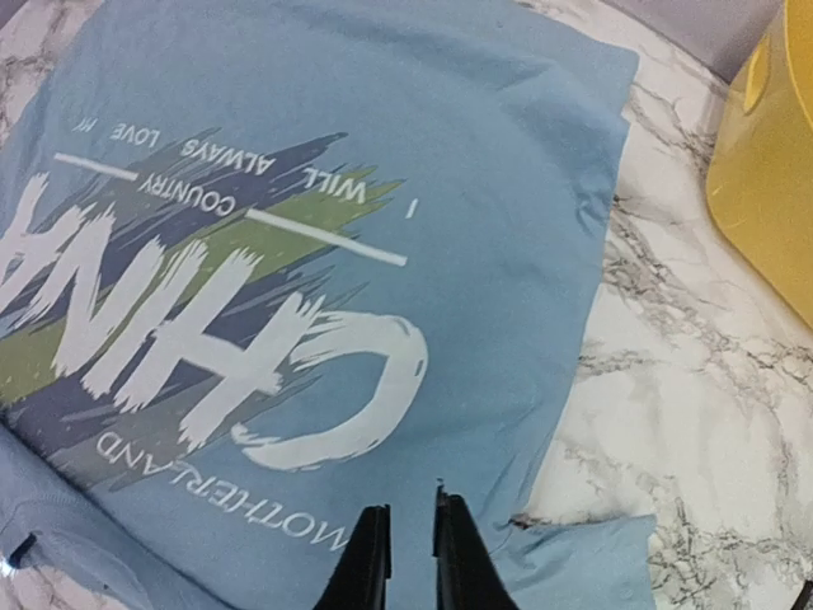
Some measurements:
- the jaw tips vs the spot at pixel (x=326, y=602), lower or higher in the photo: higher
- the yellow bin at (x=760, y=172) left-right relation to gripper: right
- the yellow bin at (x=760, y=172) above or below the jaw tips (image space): above
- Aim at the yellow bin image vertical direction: up
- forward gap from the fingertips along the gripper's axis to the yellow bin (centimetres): 13.0
